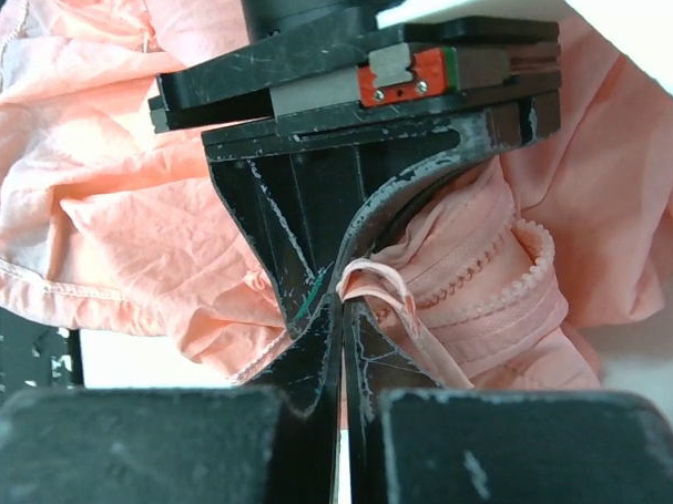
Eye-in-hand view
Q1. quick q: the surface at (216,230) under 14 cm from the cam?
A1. Nope

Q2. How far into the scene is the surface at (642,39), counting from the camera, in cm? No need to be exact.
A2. 6 cm

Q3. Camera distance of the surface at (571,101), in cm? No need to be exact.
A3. 15 cm

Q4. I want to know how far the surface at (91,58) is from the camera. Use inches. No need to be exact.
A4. 10 in

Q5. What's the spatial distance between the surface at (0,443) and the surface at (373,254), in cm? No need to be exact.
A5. 12 cm

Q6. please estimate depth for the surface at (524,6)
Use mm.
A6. 88 mm

